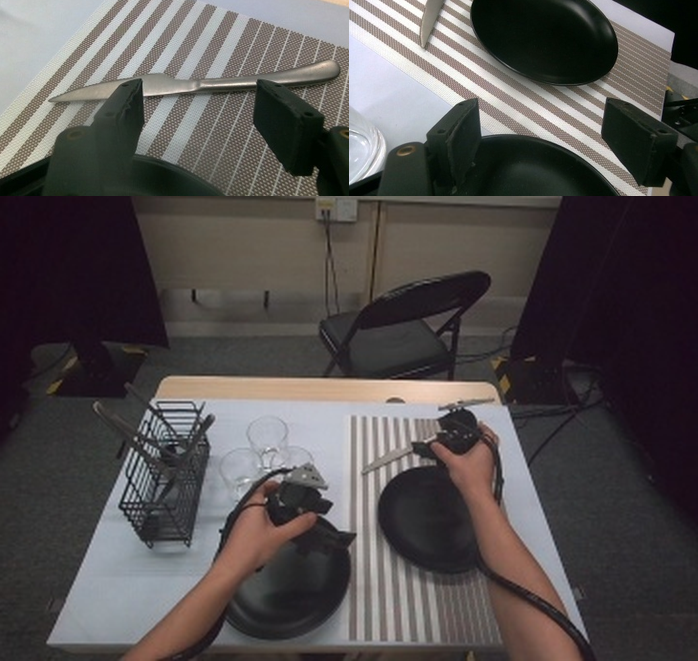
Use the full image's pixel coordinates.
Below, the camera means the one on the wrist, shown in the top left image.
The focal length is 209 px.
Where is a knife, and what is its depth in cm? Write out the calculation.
Position in the image: (204, 82)
Endpoints: (71, 91), (339, 71)
Size in the image = sqrt((339 - 71)^2 + (91 - 71)^2) = 269 px
Actual size: about 21.7 cm
Depth = focal length * actual size / size in the image = 209 * 21.7 / 269 = 16.9 cm
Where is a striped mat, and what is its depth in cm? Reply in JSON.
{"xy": [246, 124], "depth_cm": 15.2}
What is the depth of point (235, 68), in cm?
17.3
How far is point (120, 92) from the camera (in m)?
0.09
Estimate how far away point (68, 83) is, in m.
0.18
